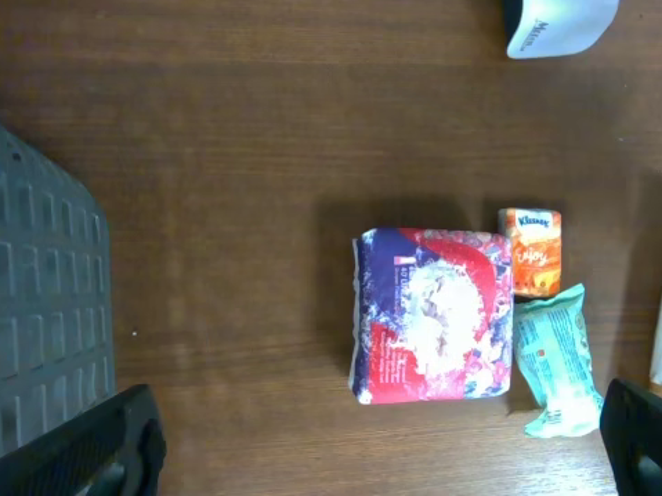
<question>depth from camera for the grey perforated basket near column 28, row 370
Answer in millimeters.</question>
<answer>233 mm</answer>
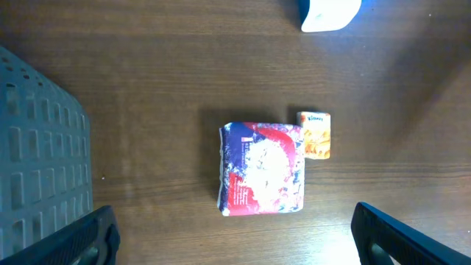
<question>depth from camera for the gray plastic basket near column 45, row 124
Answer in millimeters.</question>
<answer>243 mm</answer>
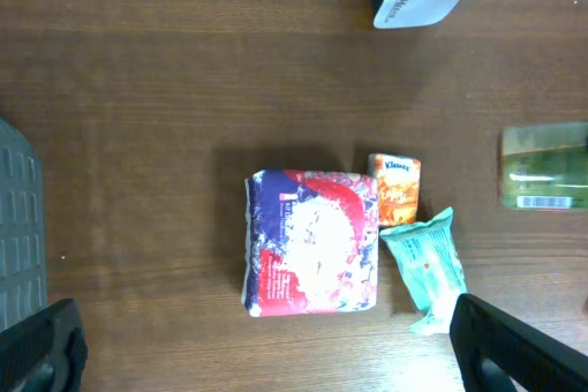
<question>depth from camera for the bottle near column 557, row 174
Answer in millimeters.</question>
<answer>248 mm</answer>
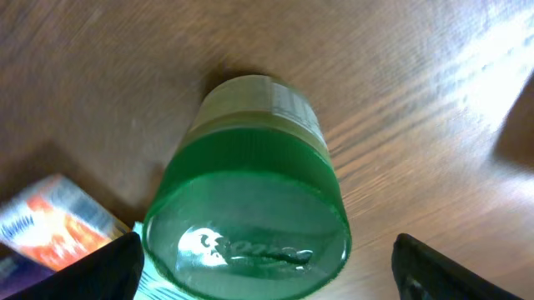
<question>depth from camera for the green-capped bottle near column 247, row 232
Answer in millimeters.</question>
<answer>81 mm</answer>
